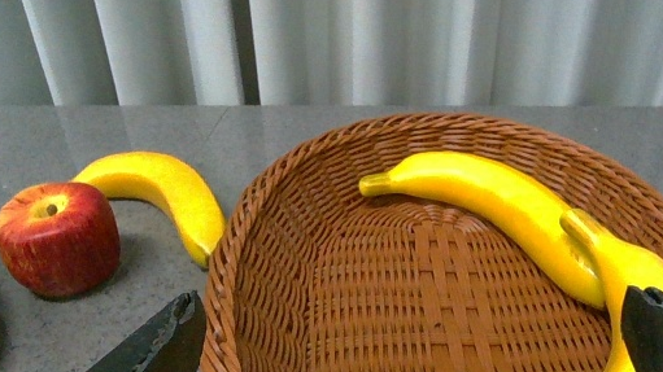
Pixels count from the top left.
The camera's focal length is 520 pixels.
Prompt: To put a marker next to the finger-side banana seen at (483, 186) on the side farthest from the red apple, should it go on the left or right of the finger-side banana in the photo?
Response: right

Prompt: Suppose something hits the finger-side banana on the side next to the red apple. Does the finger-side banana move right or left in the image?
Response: right

